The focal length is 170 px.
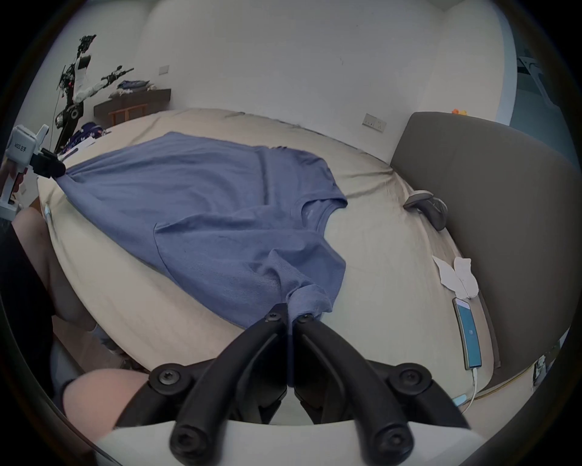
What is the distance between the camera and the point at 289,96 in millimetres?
1068

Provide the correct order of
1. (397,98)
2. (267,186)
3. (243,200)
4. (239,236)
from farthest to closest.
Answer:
(397,98) > (267,186) > (243,200) > (239,236)

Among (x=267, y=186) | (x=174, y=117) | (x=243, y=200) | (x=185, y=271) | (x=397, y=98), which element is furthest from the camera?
(x=397, y=98)

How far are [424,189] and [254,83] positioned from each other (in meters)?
1.426

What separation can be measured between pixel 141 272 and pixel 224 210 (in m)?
0.145

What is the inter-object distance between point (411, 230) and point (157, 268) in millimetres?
523

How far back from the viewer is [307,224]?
27.8 cm

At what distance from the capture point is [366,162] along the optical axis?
2.792 ft

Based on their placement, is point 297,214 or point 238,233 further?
point 297,214

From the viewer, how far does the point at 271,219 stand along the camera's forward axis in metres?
0.247

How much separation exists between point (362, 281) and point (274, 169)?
0.294 meters

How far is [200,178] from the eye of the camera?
0.953ft

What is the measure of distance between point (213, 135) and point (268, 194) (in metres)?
0.483

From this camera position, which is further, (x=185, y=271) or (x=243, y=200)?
(x=243, y=200)

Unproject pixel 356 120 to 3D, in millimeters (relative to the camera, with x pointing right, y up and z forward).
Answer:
(499, 867, 1077)

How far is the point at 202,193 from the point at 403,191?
0.755m

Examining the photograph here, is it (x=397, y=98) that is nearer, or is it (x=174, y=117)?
(x=174, y=117)

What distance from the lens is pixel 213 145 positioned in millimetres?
431

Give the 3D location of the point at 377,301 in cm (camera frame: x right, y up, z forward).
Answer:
(11.6, -9.2, 20.1)

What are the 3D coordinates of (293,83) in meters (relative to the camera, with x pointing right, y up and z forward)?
(0.019, 1.147, 0.996)

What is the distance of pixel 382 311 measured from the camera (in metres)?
0.192

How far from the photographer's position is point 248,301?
0.147 meters

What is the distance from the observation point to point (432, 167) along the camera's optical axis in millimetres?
618
